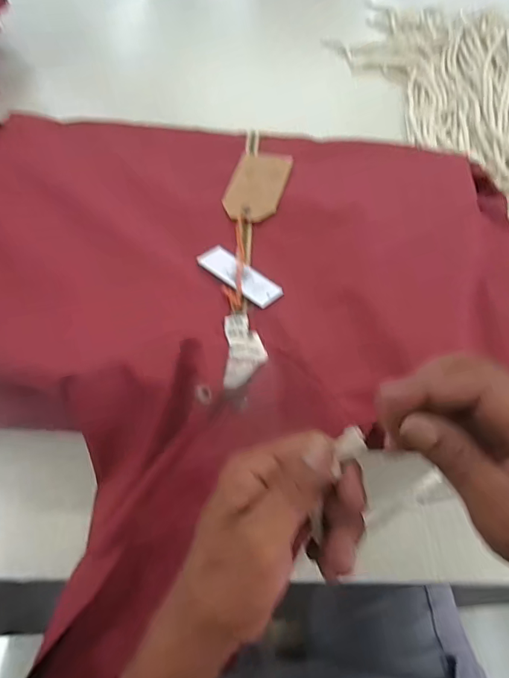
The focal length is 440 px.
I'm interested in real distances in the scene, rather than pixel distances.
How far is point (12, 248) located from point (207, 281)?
0.171m

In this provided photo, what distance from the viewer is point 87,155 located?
1.521 feet

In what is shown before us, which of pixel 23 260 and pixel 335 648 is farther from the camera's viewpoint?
pixel 335 648

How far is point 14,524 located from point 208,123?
0.730 metres

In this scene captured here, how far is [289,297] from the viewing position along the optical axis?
39.8 centimetres

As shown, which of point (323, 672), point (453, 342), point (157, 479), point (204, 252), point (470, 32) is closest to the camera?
point (157, 479)

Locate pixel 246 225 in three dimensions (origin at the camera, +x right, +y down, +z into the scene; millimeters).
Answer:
(-8, -117, 444)

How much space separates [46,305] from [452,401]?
0.305 metres

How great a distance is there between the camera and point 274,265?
1.380ft

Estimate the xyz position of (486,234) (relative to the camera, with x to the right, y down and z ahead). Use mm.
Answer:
(235, -106, 441)

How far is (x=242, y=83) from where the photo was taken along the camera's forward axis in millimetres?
854

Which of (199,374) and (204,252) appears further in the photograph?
(204,252)

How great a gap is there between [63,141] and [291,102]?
497 millimetres

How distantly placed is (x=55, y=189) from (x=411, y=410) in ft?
1.268

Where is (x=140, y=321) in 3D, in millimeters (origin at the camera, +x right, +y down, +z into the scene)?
(-93, -14, 354)

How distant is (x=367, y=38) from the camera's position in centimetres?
84.1

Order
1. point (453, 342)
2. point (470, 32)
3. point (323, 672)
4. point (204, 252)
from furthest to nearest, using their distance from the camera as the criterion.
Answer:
point (470, 32) → point (323, 672) → point (204, 252) → point (453, 342)

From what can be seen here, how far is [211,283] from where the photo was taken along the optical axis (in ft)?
1.319

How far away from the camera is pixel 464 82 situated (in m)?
0.710

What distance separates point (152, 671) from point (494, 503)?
18.1 centimetres

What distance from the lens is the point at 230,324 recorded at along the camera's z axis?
1.224ft

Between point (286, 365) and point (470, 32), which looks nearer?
point (286, 365)

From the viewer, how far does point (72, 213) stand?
410 mm
